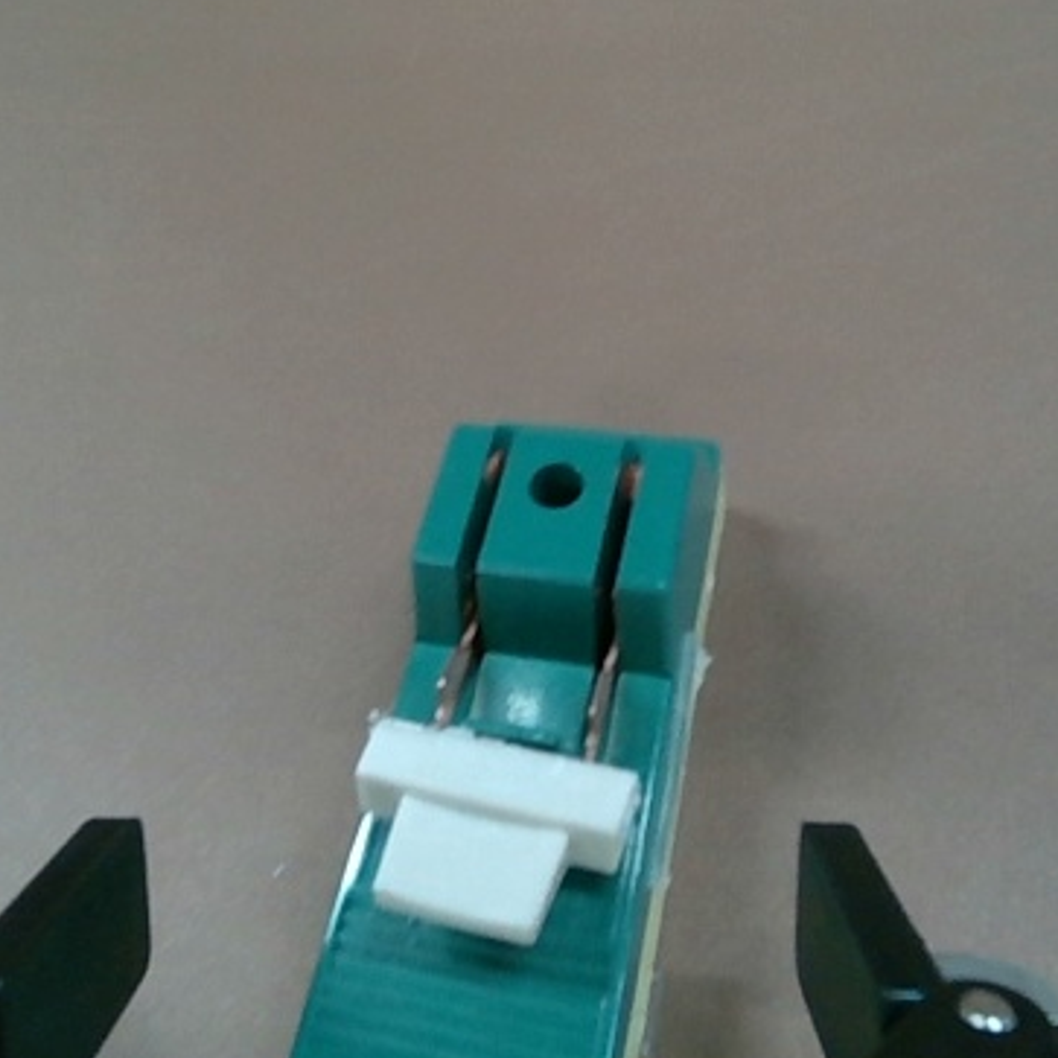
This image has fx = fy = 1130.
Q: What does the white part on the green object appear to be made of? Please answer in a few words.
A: It appears to be plastic.
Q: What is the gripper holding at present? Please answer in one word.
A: Nothing
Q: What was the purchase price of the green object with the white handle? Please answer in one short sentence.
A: The photo does not show its price, so I cannot tell.
Q: Looking at the switch near (470, 919), how wide is it (millimetres)? Leave out the unit.
A: 14
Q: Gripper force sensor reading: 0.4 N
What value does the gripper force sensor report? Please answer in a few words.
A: It reports 0.4 N.
